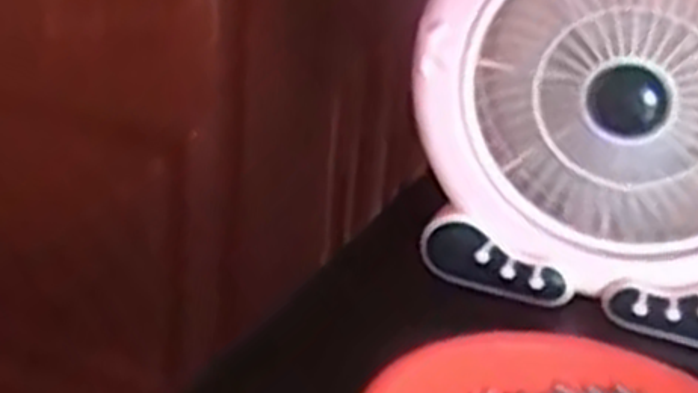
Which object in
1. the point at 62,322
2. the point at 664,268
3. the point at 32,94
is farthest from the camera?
the point at 62,322

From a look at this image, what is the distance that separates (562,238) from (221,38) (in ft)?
1.916

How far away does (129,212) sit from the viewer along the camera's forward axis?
1.419 meters

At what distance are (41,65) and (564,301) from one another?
0.809 meters

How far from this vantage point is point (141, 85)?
1.269 meters

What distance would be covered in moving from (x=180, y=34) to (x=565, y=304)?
0.626 metres

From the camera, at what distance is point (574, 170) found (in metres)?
0.692

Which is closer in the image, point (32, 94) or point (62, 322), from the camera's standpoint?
point (32, 94)

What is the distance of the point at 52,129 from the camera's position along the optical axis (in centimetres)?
137.4

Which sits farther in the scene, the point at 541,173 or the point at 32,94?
the point at 32,94

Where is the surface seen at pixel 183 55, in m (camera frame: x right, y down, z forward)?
(-0.177, -0.152, 1.221)

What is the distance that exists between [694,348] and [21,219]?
1007 mm

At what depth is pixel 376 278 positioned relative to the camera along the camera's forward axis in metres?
0.731

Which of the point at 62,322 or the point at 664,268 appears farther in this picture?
the point at 62,322

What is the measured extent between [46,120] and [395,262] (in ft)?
2.450

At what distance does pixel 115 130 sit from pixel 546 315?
2.478 feet

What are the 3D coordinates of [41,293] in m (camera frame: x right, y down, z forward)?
(-0.411, 0.132, 1.518)

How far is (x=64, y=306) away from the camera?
151.9 centimetres

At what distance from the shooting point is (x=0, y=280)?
151.1 centimetres

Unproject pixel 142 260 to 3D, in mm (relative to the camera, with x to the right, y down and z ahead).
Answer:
(-262, 82, 1455)

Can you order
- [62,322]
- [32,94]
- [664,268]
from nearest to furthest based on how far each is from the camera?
[664,268] < [32,94] < [62,322]

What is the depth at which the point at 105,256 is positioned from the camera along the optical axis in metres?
1.480

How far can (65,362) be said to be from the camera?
153.7cm
